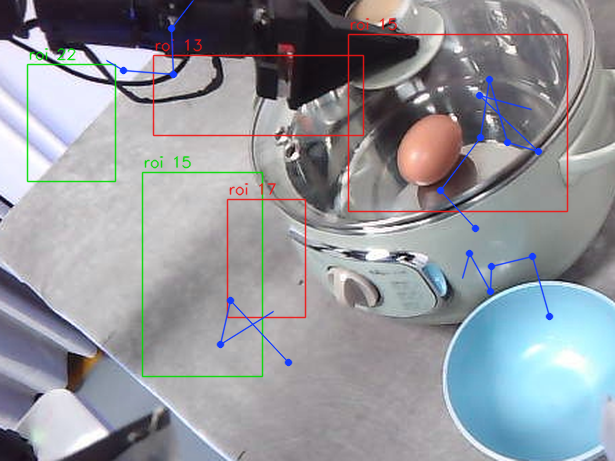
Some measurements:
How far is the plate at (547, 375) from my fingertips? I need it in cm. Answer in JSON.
{"answer_cm": 30}
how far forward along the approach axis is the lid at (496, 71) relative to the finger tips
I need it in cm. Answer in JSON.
{"answer_cm": 38}
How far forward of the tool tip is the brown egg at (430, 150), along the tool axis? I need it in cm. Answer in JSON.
{"answer_cm": 35}
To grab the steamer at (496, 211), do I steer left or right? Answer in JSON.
{"answer": "right"}
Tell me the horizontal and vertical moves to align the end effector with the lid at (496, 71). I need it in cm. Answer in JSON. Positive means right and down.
{"right_cm": 8, "down_cm": -7}
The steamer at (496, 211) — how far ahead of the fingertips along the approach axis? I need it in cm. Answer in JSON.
{"answer_cm": 24}
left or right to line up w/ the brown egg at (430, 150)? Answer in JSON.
{"answer": "right"}
